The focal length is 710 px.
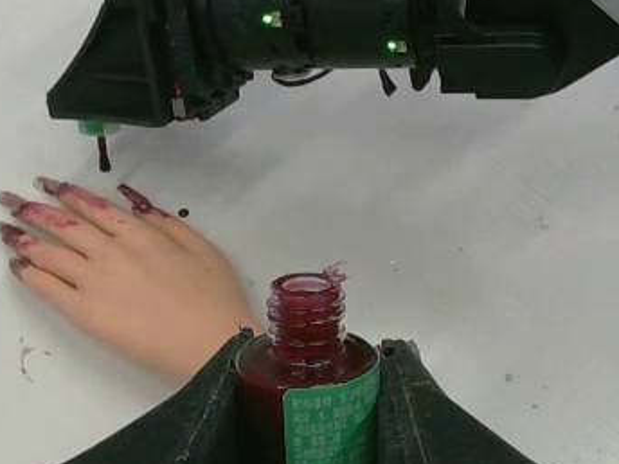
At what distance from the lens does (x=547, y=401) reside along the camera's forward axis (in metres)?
0.384

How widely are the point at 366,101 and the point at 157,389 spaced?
24.1 cm

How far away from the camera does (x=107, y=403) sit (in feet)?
1.240

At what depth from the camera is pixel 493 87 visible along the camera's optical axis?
0.316 metres

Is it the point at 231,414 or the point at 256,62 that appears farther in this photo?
the point at 256,62

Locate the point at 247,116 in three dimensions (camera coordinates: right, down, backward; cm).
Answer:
(-4.1, -7.8, -48.3)

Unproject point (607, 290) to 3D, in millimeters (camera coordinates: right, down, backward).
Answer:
(184, 36, -422)

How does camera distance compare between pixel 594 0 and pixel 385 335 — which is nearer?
pixel 594 0

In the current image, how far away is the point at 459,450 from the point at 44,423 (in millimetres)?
336

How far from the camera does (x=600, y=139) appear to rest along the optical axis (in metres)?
0.484

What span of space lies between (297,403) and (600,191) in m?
0.405

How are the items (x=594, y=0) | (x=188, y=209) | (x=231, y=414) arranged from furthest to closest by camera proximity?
1. (x=188, y=209)
2. (x=594, y=0)
3. (x=231, y=414)

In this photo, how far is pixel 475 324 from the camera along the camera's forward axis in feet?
1.338

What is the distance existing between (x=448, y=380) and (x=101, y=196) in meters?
0.230

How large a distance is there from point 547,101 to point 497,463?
46.2 cm

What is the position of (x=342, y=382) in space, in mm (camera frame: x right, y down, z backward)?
(5, 24, -112)

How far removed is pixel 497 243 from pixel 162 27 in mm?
233

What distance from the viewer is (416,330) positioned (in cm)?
40.5

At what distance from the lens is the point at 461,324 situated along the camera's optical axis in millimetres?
407

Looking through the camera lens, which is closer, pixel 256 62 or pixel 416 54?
pixel 416 54

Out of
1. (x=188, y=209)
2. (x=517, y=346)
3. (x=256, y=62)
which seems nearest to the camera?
(x=256, y=62)

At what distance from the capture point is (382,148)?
1.550 ft

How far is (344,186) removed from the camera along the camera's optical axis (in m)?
0.456
